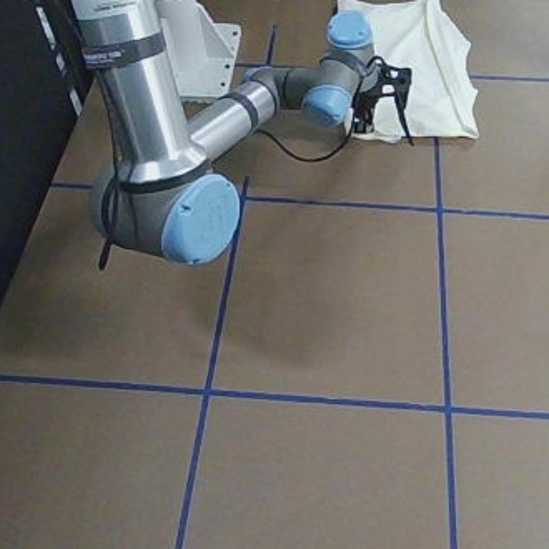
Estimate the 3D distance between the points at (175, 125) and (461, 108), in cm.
82.7
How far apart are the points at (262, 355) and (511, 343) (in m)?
0.43
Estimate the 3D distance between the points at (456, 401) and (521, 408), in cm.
10.5
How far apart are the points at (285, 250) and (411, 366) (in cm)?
32.3
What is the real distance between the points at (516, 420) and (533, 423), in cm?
2.7
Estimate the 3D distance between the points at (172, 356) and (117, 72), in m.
0.56
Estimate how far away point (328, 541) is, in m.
0.89
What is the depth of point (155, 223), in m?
0.74
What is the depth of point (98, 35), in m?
0.65
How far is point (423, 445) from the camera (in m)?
0.97
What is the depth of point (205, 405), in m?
1.01
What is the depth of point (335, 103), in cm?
101.3
